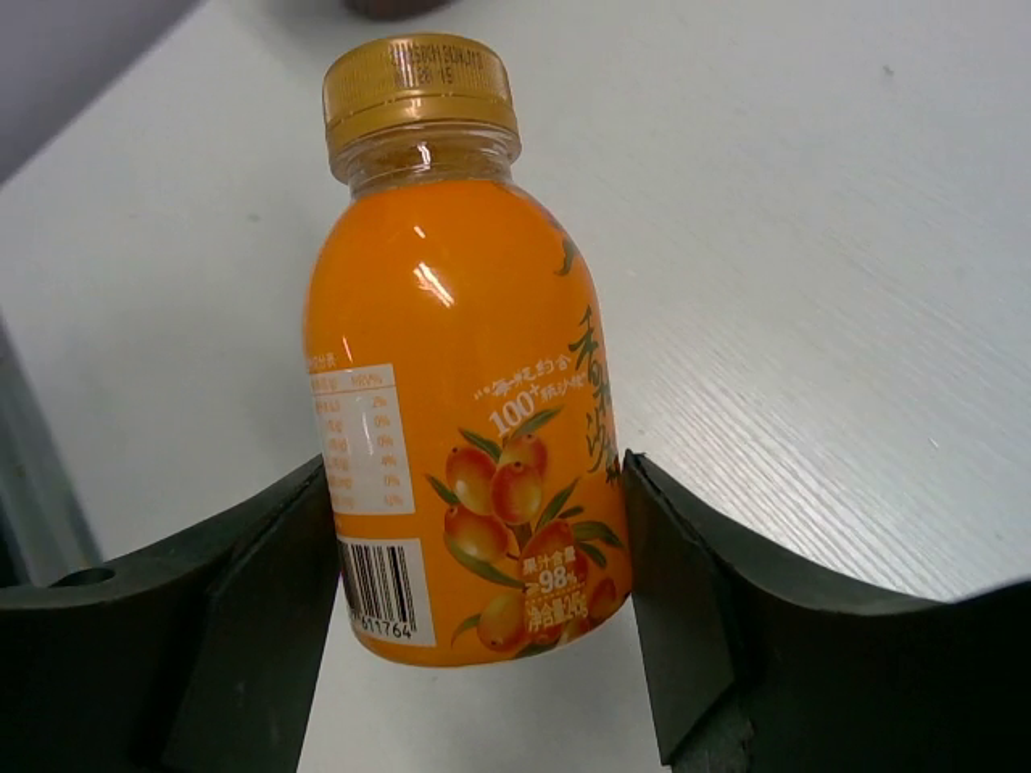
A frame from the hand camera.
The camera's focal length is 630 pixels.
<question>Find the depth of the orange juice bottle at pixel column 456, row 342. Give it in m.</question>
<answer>Roughly 0.109 meters from the viewpoint.</answer>
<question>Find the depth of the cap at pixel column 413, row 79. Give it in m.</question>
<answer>Roughly 0.116 meters from the viewpoint.</answer>
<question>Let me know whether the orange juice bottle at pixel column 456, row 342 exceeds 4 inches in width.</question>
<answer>Nope.</answer>
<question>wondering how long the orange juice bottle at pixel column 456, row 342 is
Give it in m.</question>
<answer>Roughly 0.115 meters at its longest.</answer>
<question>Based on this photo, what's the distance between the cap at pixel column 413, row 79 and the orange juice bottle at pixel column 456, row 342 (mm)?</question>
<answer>Straight line: 51 millimeters.</answer>
